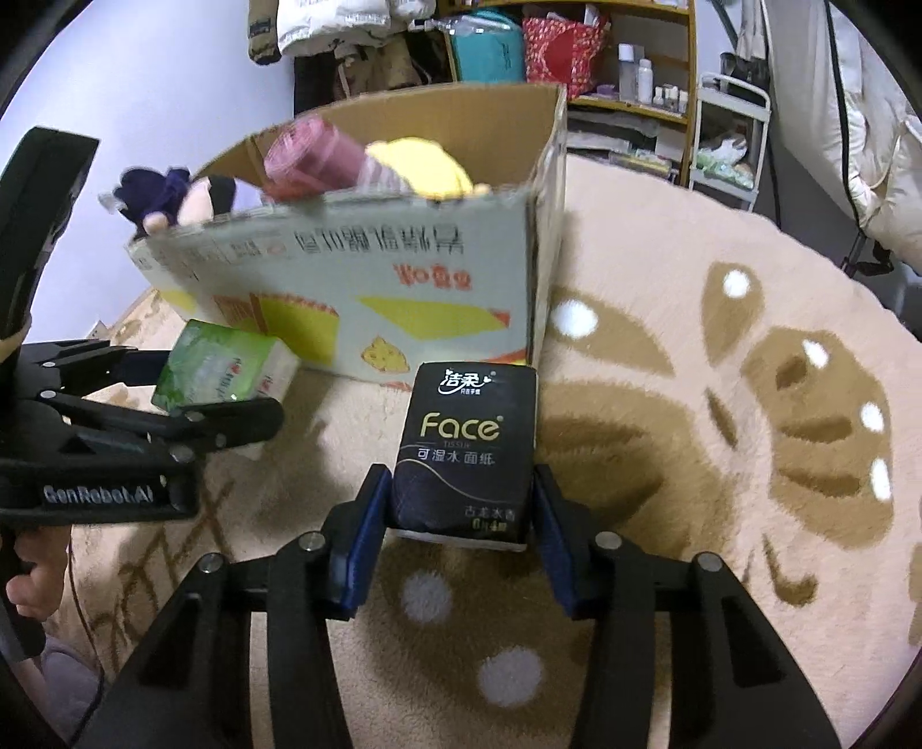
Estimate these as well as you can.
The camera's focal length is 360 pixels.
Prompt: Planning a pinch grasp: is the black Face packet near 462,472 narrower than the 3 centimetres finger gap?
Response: No

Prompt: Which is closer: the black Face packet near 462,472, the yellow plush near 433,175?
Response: The black Face packet

